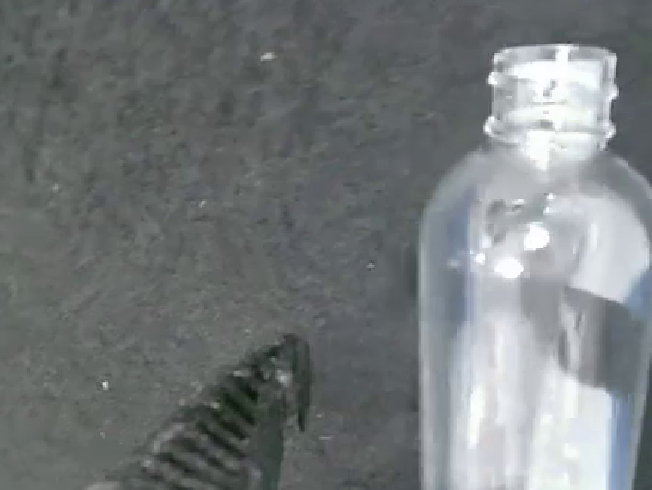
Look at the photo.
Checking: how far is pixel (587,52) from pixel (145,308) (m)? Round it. 0.10
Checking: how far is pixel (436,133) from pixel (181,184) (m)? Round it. 0.05
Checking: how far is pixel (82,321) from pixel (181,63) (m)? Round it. 0.06
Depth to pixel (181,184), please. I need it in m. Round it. 0.14
